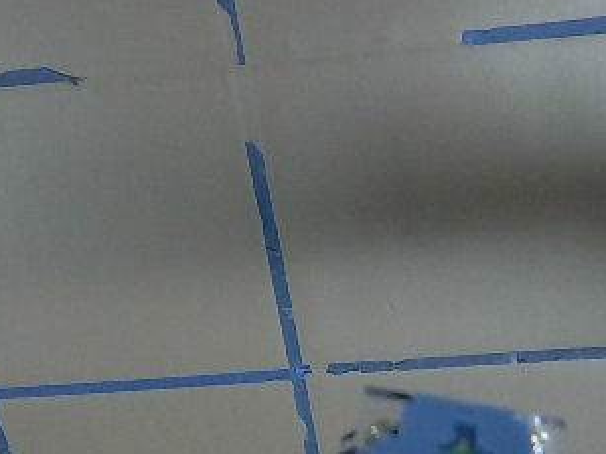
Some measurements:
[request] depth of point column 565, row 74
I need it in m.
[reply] approximately 0.539 m
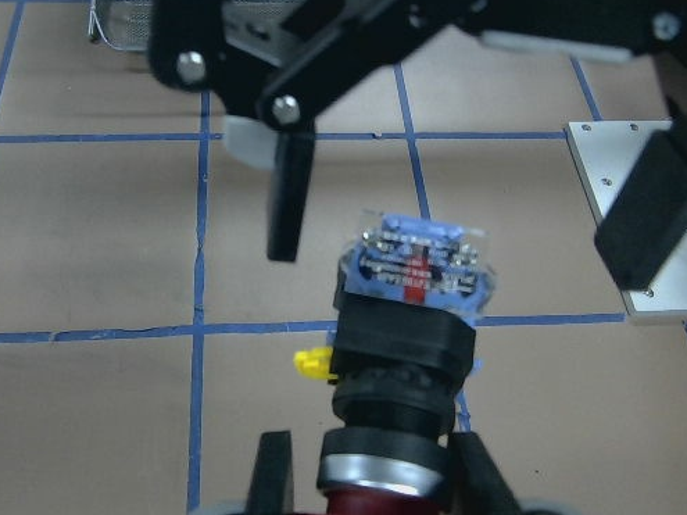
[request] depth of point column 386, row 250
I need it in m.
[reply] approximately 0.168 m
